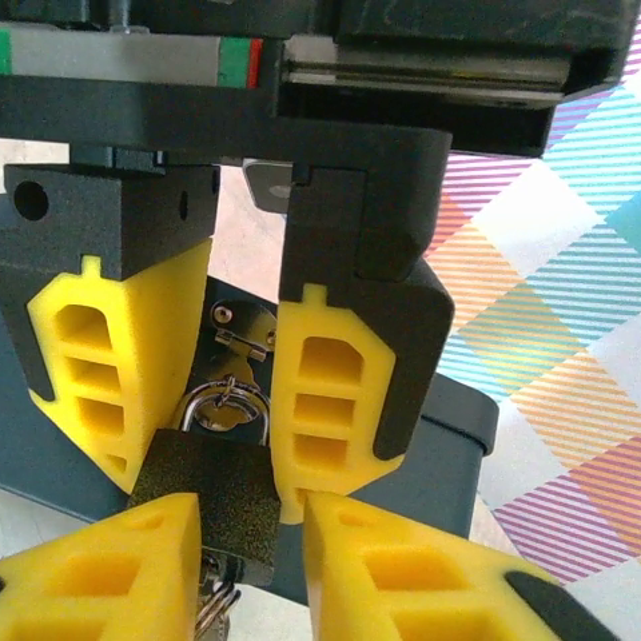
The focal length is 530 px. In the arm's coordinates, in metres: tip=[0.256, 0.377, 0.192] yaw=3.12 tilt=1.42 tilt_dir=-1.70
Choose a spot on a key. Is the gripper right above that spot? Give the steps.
Key: pixel (215, 608)
Spot straight below the gripper: (212, 549)
Error right in the picture ≈ 0.006 m
Error up in the picture ≈ -0.007 m
Picture right, in the arm's axes = (cos(yaw), sin(yaw)) = (cos(3.12), sin(3.12)) = (-1.000, 0.022)
Picture up, in the arm's axes = (-sin(yaw), cos(yaw)) = (-0.022, -1.000)
Move = error right × picture right + error up × picture up = 0.006 × (-1.000, 0.022) + (-0.007) × (-0.022, -1.000) = (-0.006, 0.007) m
Goal = tip + move = (0.256, 0.377) + (-0.006, 0.007) = (0.250, 0.384) m
Distance to move = √((-0.006)² + 0.007²) = 0.009 m
Lined up (within 0.02 m)? 0.009 < 0.02, so yes
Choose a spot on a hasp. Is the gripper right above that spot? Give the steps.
Hasp: pixel (241, 327)
Spot straight below the gripper: (212, 549)
Error right in the picture ≈ 0.002 m
Error up in the picture ≈ 0.062 m
Picture right, in the arm's axes = (cos(yaw), sin(yaw)) = (cos(3.12), sin(3.12)) = (-1.000, 0.022)
Picture up, in the arm's axes = (-sin(yaw), cos(yaw)) = (-0.022, -1.000)
Move = error right × picture right + error up × picture up = 0.002 × (-1.000, 0.022) + 0.062 × (-0.022, -1.000) = (-0.003, -0.062) m
Goal = tip + move = (0.256, 0.377) + (-0.003, -0.062) = (0.253, 0.315) m
Distance to move = √((-0.003)² + (-0.062)²) = 0.062 m
Lined up (within 0.02 m)? 0.062 ≥ 0.02, so no
